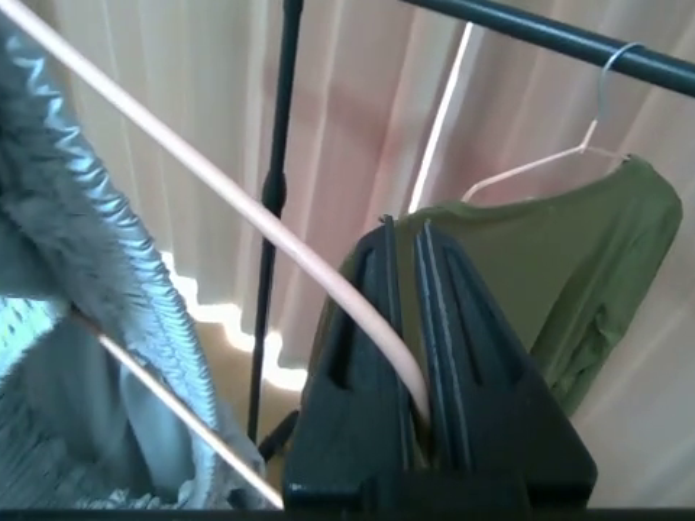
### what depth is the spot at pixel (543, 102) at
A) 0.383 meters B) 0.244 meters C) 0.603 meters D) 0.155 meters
C

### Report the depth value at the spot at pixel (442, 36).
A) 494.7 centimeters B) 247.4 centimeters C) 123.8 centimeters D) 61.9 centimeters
D

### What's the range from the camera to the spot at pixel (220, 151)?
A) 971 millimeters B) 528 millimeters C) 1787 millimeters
A

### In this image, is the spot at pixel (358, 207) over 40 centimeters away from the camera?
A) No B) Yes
B

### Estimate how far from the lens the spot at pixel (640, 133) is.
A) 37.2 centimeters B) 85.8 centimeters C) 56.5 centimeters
C

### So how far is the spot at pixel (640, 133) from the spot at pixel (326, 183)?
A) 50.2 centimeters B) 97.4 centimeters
A

